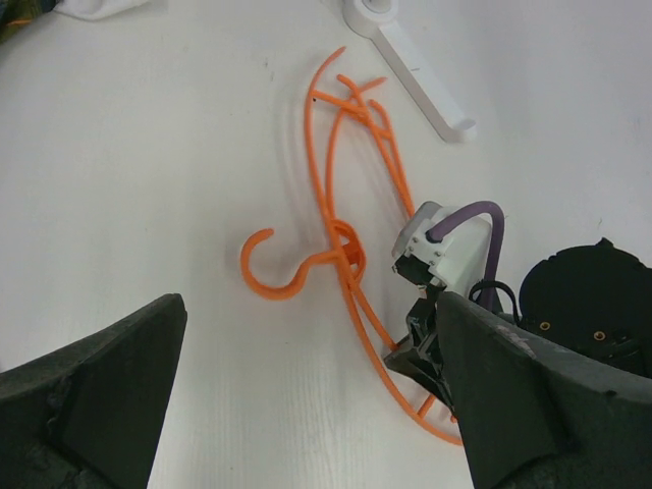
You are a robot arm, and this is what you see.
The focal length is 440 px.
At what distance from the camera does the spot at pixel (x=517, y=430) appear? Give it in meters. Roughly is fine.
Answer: roughly 0.09 meters
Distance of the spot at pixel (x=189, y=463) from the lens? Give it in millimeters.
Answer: roughly 341 millimeters
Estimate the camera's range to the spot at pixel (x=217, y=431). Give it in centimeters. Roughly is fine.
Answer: roughly 35 centimeters
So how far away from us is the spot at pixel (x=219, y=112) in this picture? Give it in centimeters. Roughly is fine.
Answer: roughly 42 centimeters
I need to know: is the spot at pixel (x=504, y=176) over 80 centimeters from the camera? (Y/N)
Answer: N
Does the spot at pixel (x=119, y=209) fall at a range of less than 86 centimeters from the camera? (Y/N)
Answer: Y
